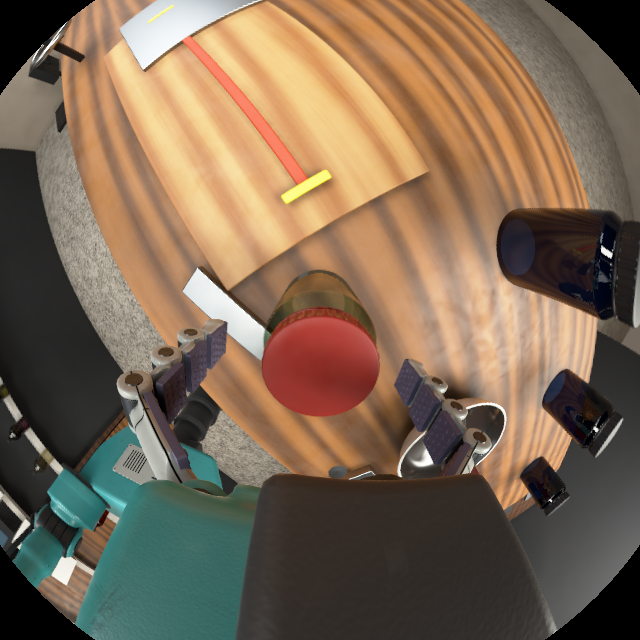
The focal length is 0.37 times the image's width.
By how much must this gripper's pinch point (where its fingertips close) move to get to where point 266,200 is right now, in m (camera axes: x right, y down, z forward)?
(-0.047, -0.134, 0.047)

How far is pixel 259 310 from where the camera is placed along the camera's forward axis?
0.790 feet

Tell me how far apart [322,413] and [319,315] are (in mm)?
58

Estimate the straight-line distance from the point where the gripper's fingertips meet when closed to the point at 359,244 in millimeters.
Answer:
128

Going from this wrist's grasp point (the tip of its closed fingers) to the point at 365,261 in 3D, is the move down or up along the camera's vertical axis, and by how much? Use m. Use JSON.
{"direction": "up", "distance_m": 0.081}

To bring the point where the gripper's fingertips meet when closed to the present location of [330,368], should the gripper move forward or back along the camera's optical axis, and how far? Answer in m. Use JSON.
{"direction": "back", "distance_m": 0.032}

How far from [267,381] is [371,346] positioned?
56 mm

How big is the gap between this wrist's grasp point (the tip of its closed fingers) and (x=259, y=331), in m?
0.106

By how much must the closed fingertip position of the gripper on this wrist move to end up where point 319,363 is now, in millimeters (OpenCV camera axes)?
(2, -2, -33)

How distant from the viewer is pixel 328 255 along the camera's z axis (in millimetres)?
223

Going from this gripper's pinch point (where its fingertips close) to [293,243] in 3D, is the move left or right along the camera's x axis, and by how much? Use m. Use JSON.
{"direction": "left", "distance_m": 0.022}

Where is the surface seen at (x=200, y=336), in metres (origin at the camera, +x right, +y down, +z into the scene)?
(-0.062, 0.009, 0.111)

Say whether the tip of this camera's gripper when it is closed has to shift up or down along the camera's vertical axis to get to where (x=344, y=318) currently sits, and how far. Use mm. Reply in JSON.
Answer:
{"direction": "up", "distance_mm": 24}

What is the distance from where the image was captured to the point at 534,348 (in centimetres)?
26.6

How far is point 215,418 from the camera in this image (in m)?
0.746

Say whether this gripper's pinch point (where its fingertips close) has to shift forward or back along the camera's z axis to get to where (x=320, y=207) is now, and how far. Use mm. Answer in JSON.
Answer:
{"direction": "forward", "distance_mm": 51}

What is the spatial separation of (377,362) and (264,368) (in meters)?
0.057

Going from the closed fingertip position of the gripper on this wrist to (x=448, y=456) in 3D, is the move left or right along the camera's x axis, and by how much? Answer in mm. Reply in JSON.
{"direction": "right", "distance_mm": 64}

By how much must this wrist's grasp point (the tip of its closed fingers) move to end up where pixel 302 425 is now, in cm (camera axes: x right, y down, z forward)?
(-2.1, 11.8, 14.7)

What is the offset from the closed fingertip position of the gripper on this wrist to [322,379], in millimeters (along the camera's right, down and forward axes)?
(4, 7, -30)
